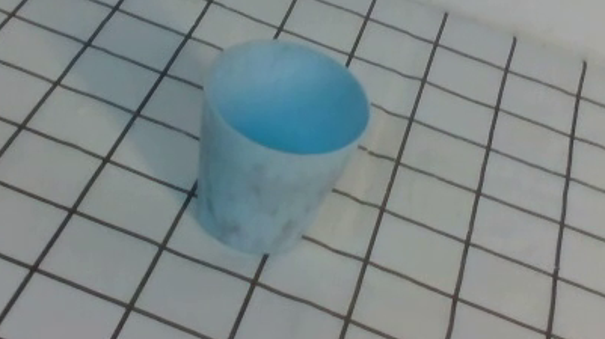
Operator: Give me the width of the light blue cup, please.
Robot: Approximately 67 mm
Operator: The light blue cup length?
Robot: Approximately 105 mm
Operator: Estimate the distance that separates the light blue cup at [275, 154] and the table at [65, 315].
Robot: Approximately 121 mm
